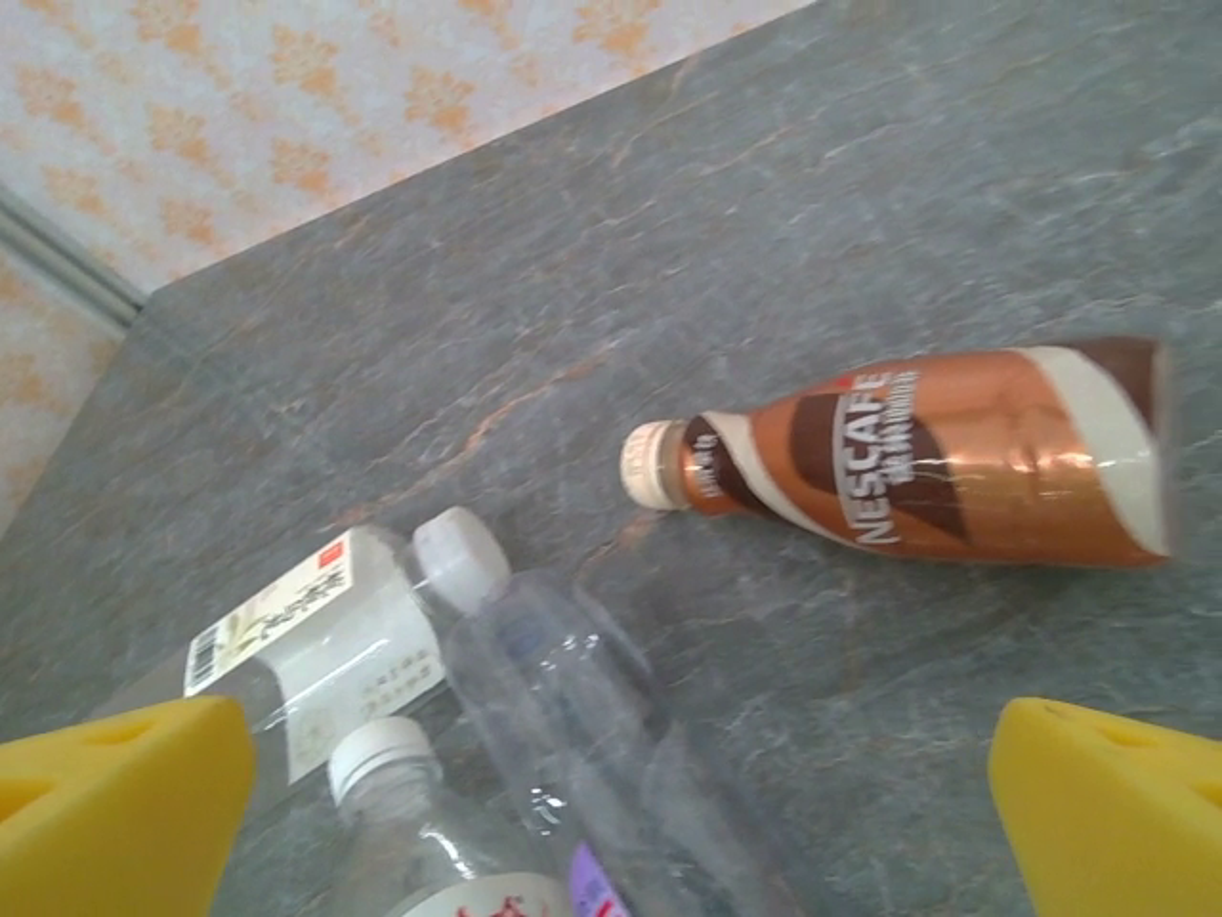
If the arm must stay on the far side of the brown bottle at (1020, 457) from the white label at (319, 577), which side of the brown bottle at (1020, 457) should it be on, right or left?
right

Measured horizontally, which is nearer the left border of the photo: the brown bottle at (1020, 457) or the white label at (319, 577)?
the white label

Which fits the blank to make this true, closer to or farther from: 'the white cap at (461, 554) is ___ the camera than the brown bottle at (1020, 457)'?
farther from

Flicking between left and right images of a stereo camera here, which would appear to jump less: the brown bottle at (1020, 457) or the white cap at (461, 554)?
the white cap

